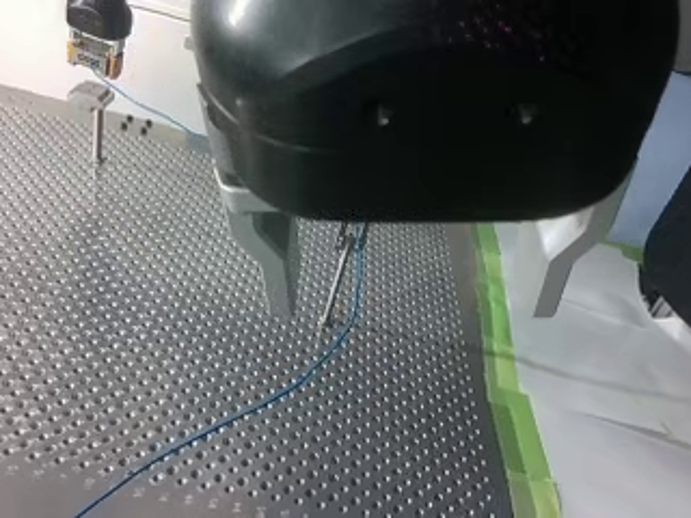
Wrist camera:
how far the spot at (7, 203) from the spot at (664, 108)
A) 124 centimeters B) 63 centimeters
A)
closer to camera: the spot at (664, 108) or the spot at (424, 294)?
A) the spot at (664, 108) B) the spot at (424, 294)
B)
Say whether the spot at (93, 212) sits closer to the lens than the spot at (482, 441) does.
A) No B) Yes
A)
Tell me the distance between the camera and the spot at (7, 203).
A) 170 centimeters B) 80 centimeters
B)
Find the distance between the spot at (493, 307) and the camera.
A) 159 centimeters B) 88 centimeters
B)
